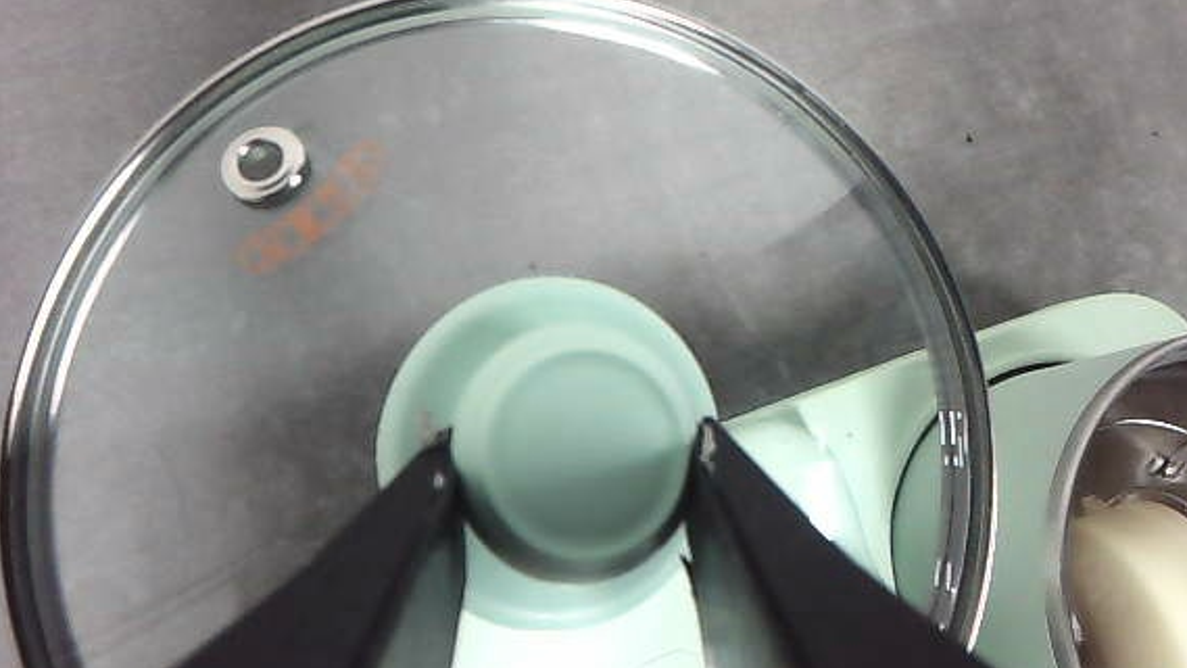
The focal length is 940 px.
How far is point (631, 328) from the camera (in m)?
0.122
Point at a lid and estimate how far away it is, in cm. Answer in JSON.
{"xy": [424, 149], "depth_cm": 41.3}
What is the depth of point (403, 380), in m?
0.130
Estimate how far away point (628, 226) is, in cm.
41.0
